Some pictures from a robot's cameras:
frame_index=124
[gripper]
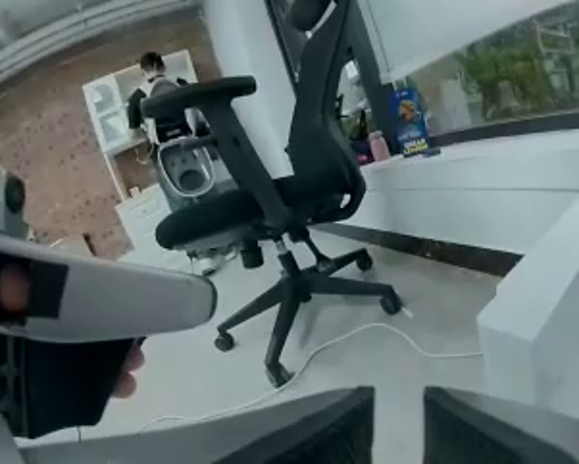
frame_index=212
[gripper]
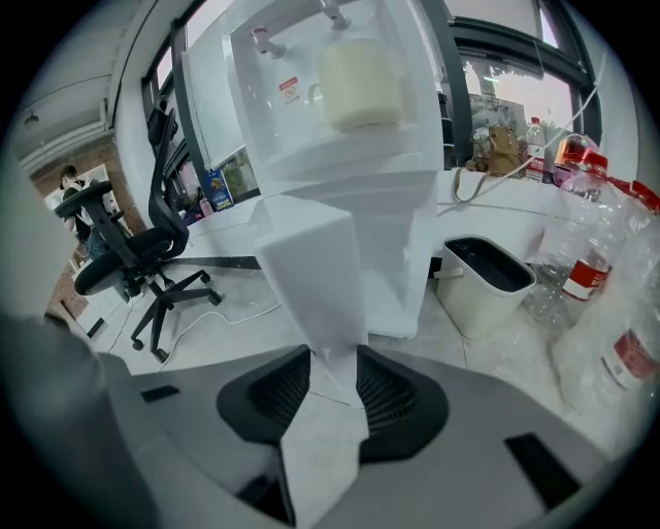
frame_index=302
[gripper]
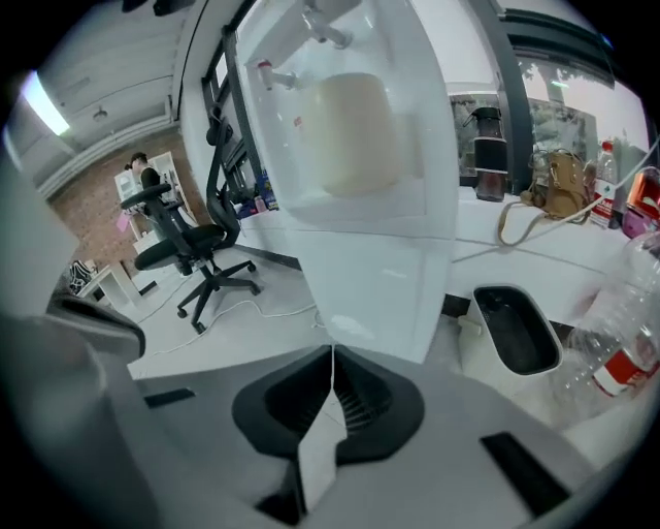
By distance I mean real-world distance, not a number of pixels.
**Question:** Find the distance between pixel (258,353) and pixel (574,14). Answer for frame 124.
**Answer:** 1.484 metres

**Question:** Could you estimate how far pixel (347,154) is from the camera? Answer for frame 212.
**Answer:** 0.164 metres

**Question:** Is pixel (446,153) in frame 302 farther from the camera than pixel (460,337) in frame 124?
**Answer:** no

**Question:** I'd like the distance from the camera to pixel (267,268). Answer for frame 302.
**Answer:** 1.169 metres

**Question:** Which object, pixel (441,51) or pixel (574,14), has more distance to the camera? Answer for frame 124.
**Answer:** pixel (441,51)

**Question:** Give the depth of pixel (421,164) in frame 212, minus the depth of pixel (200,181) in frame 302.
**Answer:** -1.718 metres

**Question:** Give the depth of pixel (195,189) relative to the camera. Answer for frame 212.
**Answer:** 1.176 metres

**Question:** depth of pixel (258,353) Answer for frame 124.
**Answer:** 0.979 metres

